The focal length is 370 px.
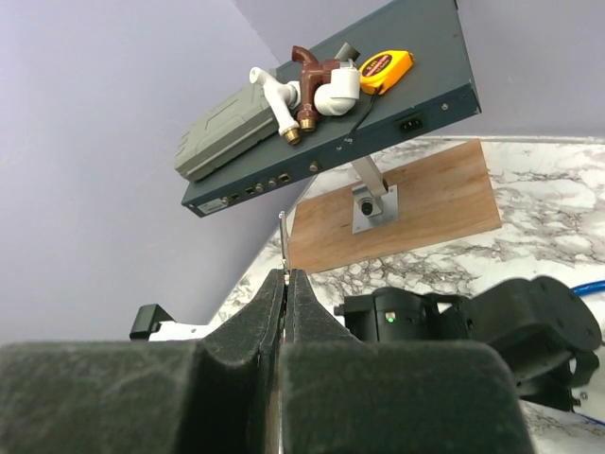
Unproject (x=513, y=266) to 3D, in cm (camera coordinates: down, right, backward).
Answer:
(5.6, 31.2, -55.0)

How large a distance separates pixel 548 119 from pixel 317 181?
0.526 meters

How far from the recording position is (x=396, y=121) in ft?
1.351

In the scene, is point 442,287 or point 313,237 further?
point 313,237

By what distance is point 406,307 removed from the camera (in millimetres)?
294

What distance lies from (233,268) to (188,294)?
12.7cm

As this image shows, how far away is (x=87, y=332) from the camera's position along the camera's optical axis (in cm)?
76.2

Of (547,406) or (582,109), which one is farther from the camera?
(582,109)

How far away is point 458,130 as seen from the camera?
2.534 feet

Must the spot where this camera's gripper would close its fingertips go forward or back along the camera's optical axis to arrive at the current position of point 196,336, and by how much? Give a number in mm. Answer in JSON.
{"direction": "forward", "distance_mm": 174}

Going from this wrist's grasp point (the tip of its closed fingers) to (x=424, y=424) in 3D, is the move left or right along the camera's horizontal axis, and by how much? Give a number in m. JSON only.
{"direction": "right", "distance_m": 0.016}

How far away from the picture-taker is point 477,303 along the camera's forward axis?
11.04 inches

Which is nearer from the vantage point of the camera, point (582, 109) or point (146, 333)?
point (146, 333)

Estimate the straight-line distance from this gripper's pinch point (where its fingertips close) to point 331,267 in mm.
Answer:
611

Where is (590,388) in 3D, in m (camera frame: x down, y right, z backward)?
(0.133, 0.239, -0.307)

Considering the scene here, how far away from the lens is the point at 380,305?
0.298 m

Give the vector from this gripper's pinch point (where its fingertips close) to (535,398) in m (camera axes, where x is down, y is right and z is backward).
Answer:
(0.136, 0.218, -0.188)

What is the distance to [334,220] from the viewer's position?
827 millimetres

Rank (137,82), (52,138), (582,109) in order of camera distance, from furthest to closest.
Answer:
1. (137,82)
2. (52,138)
3. (582,109)

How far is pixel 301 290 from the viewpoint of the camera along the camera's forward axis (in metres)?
0.116

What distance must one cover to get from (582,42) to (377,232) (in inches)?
16.69

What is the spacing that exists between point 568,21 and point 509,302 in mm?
468

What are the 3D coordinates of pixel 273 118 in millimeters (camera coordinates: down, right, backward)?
(-152, -43, -513)

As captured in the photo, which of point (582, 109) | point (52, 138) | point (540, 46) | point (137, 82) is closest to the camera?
point (540, 46)

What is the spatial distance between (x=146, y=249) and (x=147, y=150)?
8.31 inches

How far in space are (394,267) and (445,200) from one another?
155 millimetres

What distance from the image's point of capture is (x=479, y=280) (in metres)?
0.567
